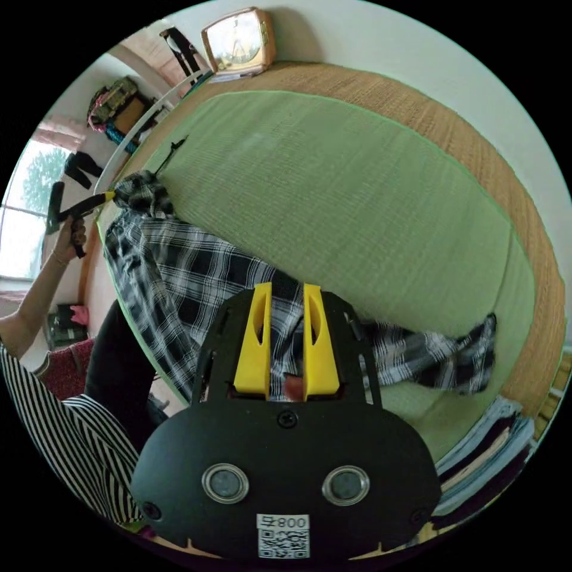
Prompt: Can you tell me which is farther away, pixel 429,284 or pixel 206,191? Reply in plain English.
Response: I think pixel 206,191.

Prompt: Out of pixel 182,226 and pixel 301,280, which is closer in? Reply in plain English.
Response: Pixel 301,280 is the nearer one.

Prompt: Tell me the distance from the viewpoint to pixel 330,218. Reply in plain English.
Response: That's 215 millimeters.

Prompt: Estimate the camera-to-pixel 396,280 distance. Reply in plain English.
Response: About 196 millimeters.

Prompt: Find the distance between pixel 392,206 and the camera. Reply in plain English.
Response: I'd estimate 194 millimeters.

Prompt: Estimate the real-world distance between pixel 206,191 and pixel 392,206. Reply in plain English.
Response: It comes to 317 millimeters.

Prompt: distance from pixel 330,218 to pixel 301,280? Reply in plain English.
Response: The distance is about 96 millimeters.

